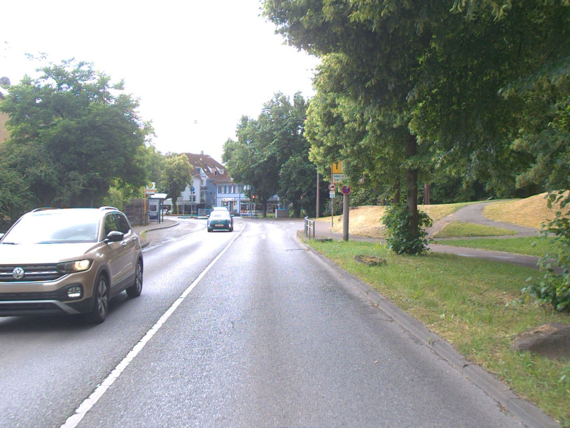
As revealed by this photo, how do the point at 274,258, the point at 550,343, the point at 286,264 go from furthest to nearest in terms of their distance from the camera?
the point at 274,258
the point at 286,264
the point at 550,343

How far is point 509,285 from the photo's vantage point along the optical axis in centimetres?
1146

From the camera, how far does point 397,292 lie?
10.3 metres

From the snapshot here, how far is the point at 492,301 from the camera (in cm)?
905

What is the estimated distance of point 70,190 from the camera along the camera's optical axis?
23.0 m

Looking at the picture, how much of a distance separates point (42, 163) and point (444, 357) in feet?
66.0

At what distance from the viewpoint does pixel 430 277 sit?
1260 cm

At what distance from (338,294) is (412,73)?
447 centimetres

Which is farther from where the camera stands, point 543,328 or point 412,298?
point 412,298

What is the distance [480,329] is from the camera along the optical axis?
22.0ft

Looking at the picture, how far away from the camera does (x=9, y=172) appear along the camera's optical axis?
21248mm

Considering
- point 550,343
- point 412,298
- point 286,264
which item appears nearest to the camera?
point 550,343

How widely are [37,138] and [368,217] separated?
27082 mm

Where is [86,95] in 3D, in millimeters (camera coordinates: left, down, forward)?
(8252, -4720, 24462)

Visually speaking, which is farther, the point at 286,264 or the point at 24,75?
the point at 24,75

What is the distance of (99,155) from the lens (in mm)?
26794

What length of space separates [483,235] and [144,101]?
19533 millimetres

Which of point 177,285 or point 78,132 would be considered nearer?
point 177,285

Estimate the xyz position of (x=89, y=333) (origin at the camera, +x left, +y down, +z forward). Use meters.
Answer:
(2.44, 1.42, 7.35)

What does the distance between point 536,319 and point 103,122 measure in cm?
1964

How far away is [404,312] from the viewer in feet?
27.4

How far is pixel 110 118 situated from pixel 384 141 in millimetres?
12475

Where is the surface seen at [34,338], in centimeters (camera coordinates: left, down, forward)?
(303, 143, 711)
